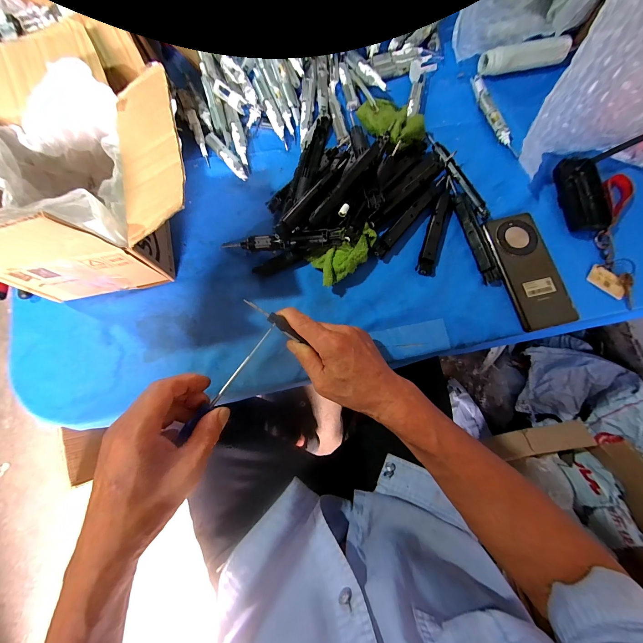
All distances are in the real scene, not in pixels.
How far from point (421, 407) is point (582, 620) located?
0.589 ft

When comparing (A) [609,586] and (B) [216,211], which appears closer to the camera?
(A) [609,586]

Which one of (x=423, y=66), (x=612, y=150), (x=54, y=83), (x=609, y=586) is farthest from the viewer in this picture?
(x=423, y=66)

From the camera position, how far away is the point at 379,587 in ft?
0.883

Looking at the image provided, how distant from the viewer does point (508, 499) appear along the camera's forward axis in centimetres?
24.6

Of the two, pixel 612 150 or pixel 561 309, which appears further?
pixel 612 150

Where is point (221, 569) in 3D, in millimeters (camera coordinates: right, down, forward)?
(-138, 343, 377)

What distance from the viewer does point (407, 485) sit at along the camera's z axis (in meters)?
0.418

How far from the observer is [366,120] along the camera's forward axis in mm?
420

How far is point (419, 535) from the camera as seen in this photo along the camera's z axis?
1.188ft

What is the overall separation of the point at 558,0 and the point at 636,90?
0.271 m

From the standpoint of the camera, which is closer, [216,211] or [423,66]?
[216,211]

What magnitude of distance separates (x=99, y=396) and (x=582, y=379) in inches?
41.56

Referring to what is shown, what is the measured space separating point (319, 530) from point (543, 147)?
0.601 meters

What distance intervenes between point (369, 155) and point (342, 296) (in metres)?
0.183

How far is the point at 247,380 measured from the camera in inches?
13.68

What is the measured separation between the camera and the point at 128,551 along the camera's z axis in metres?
0.195

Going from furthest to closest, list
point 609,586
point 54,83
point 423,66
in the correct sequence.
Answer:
1. point 423,66
2. point 54,83
3. point 609,586

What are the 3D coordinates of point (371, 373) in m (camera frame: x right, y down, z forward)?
(0.052, 0.053, 0.282)

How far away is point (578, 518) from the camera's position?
69.6cm

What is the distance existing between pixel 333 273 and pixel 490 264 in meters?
0.211

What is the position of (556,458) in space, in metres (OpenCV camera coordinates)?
(0.606, 0.353, 0.702)

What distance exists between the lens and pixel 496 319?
36.2cm
